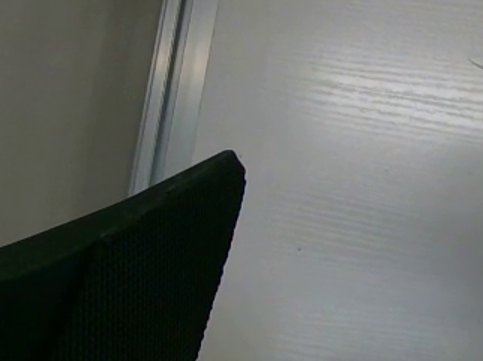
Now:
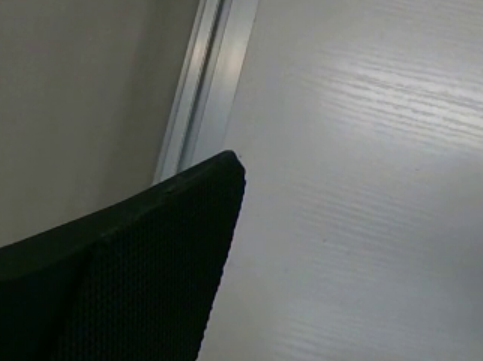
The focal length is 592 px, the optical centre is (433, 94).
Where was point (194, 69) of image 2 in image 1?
[158, 84]
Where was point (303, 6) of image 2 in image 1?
[262, 15]
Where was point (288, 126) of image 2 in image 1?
[256, 137]
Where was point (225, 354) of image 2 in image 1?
out of view
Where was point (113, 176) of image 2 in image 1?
[83, 199]
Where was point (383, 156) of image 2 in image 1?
[353, 160]
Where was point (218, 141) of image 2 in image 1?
[186, 157]
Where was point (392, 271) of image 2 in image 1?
[370, 274]
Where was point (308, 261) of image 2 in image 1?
[285, 270]
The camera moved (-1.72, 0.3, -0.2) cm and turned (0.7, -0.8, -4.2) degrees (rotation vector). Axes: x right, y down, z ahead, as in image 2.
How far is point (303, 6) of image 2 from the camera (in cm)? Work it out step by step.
In image 1: (262, 15)
Lens distortion: small
Corrected for the turn = (262, 15) rotated by (-0.7, 0.8, 4.2) degrees = (277, 11)
Shift in x = 277 - 303 = -26 px
Pixels from centre = 277 - 433 = -156 px
Depth = (focal length * move right - pixels from centre * move ahead) / shift = (592 * (-1.72) - (-156) * (-0.2)) / (-26) = (-1018.24 - 31.2) / (-26) = -1049.44 / (-26) = 40.4 cm
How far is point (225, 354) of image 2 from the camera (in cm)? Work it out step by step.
In image 1: out of view, so can't triangulate
Estimated depth ≈ 37.3 cm
